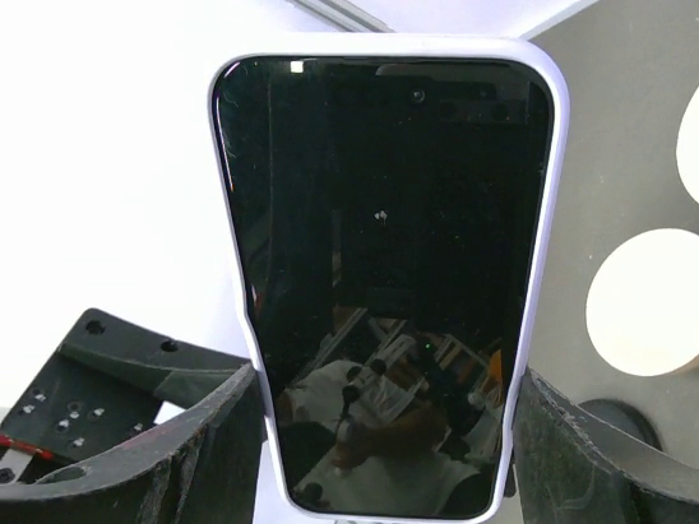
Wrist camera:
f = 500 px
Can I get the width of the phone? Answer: 7.3 cm
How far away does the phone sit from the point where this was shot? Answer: 10.6 cm
